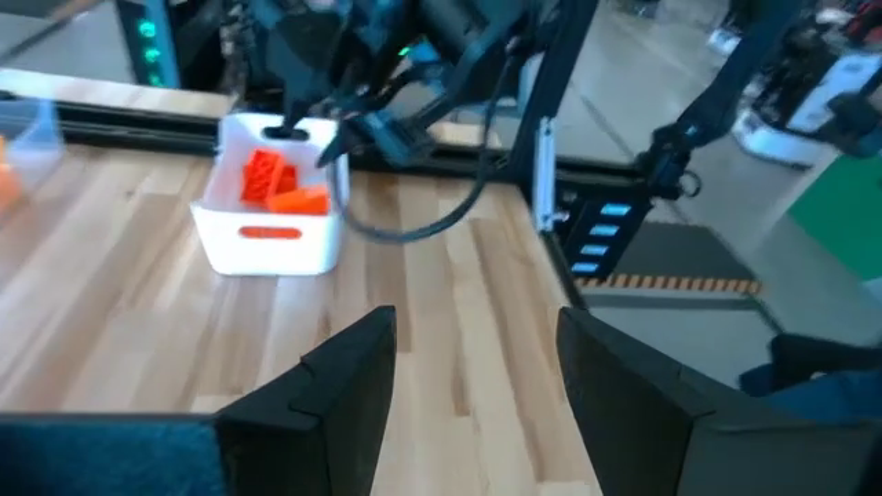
From the hand's current position, the orange block seen at (308, 200) is to the left.
Measured left/right from the fingertips, the white bin seen at (243, 255) sits 20.8 centimeters left.
